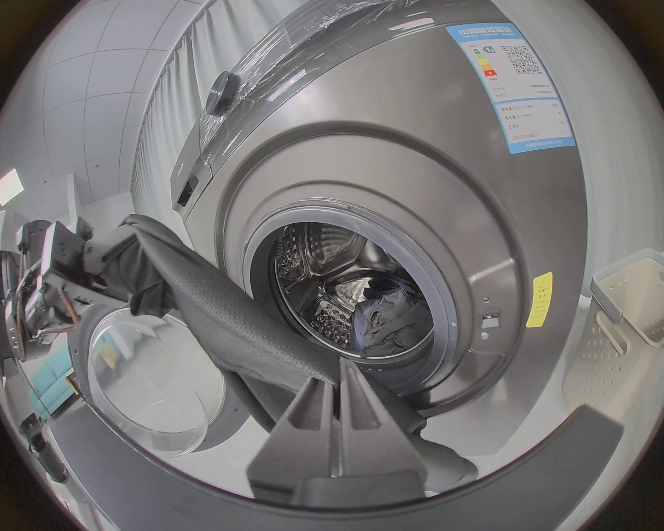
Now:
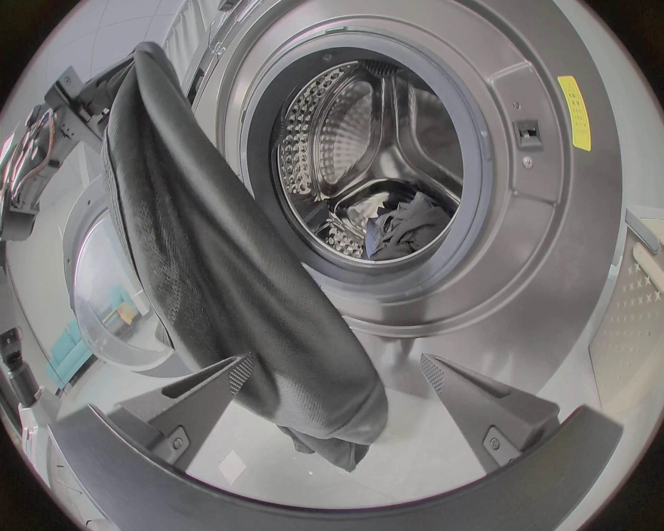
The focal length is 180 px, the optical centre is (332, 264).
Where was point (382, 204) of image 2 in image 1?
[367, 284]
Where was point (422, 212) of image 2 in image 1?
[404, 314]
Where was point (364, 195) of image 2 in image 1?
[351, 277]
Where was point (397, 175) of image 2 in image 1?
[381, 264]
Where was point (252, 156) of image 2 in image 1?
[254, 277]
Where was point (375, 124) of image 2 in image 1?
hidden
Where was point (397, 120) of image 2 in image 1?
hidden
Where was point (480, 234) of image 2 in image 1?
[443, 373]
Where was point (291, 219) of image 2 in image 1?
[289, 320]
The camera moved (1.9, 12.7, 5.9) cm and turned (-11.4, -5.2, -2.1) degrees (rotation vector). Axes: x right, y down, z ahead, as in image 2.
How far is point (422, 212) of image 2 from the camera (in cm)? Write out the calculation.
Match in image 1: (404, 314)
Lens distortion: too large to triangulate
Estimated depth ≈ 28.3 cm
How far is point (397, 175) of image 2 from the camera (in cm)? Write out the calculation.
Match in image 1: (381, 264)
Lens distortion: too large to triangulate
Estimated depth ≈ 39.5 cm
